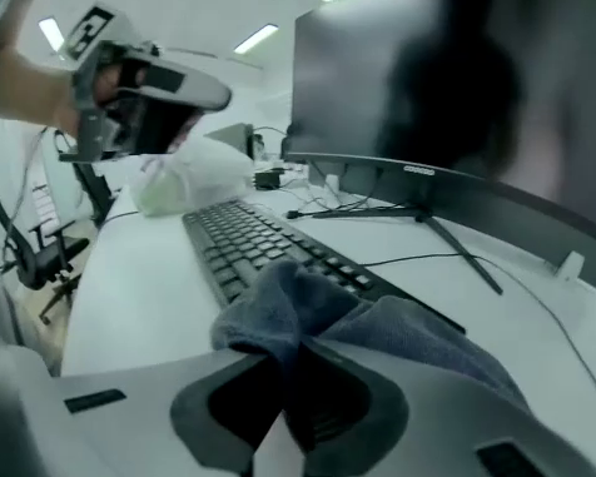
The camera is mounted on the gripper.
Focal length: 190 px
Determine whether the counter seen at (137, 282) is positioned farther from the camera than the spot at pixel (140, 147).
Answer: Yes.
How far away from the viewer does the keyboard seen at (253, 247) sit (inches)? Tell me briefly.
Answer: The depth is 9.2 inches.
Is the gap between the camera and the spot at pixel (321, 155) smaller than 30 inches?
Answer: Yes.
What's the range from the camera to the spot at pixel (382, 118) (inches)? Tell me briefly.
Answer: Looks like 10.8 inches.
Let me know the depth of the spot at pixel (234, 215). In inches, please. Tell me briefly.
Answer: It's roughly 13.0 inches from the lens.
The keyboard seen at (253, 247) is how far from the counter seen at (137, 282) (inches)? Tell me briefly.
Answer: Somewhere around 6.2 inches.
